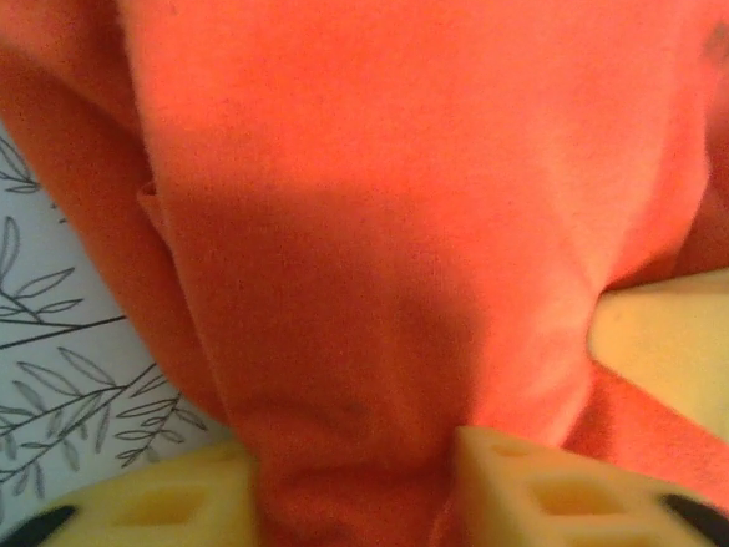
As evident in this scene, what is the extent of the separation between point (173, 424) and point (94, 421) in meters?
0.013

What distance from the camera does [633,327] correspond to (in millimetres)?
107

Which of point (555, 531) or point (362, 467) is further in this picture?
point (362, 467)

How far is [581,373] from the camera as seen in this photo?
0.358 ft

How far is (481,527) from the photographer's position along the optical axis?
0.078m

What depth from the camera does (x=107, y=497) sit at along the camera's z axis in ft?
0.217

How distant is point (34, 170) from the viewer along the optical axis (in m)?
0.072

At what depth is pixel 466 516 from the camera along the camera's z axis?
8.7 cm

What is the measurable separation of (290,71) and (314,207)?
0.019 metres

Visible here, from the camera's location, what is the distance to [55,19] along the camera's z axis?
0.207 ft

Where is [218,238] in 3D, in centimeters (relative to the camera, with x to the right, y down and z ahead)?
(-2.0, -0.5, 6.8)

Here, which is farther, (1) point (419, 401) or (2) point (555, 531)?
(1) point (419, 401)

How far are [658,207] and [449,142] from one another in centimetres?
6.4

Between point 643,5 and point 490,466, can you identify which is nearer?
point 490,466

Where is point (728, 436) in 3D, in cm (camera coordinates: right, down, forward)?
(7.2, 3.3, 9.7)

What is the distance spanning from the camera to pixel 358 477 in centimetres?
8.2

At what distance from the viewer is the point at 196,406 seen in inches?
3.39

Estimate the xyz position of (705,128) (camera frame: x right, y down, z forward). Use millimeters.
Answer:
(81, -35, 116)

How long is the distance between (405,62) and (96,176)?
4.9 centimetres

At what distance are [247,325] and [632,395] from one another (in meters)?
0.091
